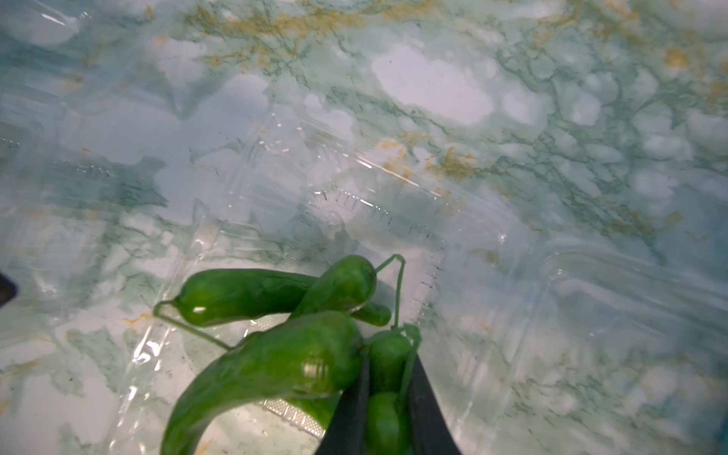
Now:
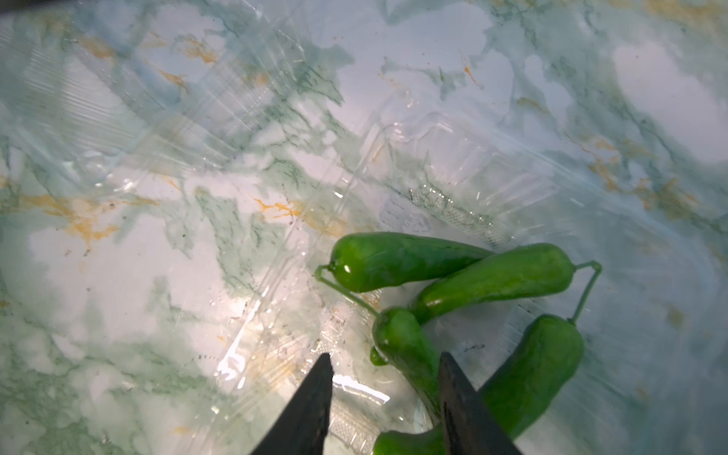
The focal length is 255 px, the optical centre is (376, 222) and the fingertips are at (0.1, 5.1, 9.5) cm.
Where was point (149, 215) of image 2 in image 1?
[33, 376]
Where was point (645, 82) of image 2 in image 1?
[404, 79]
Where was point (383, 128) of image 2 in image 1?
[207, 209]
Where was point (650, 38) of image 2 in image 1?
[395, 42]
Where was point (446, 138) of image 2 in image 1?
[260, 196]
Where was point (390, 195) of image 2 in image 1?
[233, 263]
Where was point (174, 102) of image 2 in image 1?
[20, 270]
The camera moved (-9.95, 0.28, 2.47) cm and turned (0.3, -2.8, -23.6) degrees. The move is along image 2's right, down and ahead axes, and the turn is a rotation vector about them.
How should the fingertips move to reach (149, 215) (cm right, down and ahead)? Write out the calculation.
Same point in image 1: (33, 376)
Lens distortion: small
Without the rotation = (33, 376) rotated by (-0.3, 2.8, 23.6) degrees = (35, 229)
Shift in x = 35 − 149 = -114 px
Pixels from centre = 35 − 376 = -341 px
Depth = (focal length × move right − pixels from centre × move ahead) / shift = (255 × (-9.95) − (-341) × 2.47) / (-114) = (-2537.25 − (-842.27)) / (-114) = -1694.98 / (-114) = 14.9 cm
Right of the camera = (x − centre x) × depth / focal length = (149 − 376) × 14.9 / 255 = -13.3 cm
Down from the camera = (y − centre y) × depth / focal length = (215 − 222) × 14.9 / 255 = -0.4 cm
Offset = (right, down, depth) − fingertips = (-13.3, -0.4, 14.9) − (0.1, 5.1, 9.5) = (-13.4, -5.5, 5.4) cm
Would the fingertips close on that exact spot? no
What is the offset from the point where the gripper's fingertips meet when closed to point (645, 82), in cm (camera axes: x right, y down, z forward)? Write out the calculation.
Same point in image 1: (404, 79)
Lens distortion: small
Without the rotation = (404, 79) rotated by (-0.3, 2.8, 23.6) degrees = (472, 105)
Shift in x = 472 − 645 = -173 px
Pixels from centre = 472 − 376 = 96 px
Depth = (focal length × move right − pixels from centre × move ahead) / shift = (255 × (-9.95) − 96 × 2.47) / (-173) = (-2537.25 − 237.12) / (-173) = -2774.37 / (-173) = 16.0 cm
Right of the camera ≈ 16.9 cm
Down from the camera ≈ -8.2 cm
Offset = (right, down, depth) − fingertips = (16.9, -8.2, 16.0) − (0.1, 5.1, 9.5) = (16.8, -13.3, 6.5) cm
Would the fingertips close on that exact spot? no
